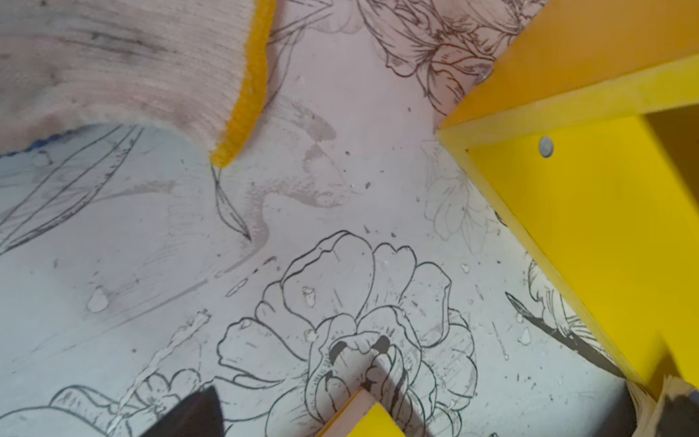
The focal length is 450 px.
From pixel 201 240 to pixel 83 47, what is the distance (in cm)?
6.7

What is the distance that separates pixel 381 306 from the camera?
196 mm

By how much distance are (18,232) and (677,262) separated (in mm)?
297

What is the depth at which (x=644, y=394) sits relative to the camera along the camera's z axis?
0.227 meters

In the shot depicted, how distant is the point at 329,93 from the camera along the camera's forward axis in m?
0.187

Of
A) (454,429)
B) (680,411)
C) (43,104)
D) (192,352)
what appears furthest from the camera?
(454,429)

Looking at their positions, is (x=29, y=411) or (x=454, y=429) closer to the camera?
(x=29, y=411)

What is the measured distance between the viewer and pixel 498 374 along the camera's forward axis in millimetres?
213

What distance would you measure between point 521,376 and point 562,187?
89 millimetres

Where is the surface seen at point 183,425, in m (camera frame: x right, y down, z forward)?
(-0.027, 0.033, 0.090)

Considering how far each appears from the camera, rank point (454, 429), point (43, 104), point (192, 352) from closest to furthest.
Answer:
point (43, 104), point (192, 352), point (454, 429)

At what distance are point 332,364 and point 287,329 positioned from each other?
0.074ft

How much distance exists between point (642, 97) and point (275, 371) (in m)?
0.152

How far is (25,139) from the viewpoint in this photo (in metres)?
0.150

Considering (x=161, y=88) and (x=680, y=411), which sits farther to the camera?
(x=161, y=88)

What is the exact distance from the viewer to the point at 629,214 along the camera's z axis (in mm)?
223

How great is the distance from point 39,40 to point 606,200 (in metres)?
0.238

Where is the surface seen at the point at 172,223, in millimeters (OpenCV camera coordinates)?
(-58, 0, 172)

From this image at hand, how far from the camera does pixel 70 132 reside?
0.536 feet

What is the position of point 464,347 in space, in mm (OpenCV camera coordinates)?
(54, 55, 208)

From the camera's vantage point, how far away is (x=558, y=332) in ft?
0.735

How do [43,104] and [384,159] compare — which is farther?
[384,159]

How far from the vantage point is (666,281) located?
0.233 meters
